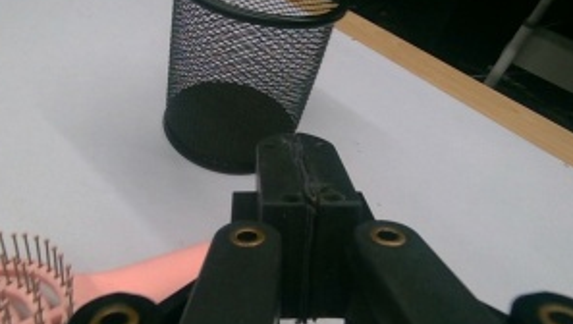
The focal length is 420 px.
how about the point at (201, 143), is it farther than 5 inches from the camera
Yes.
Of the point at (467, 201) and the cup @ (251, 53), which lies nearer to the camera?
cup @ (251, 53)
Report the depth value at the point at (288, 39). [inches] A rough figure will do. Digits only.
7
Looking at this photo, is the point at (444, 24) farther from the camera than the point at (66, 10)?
Yes.
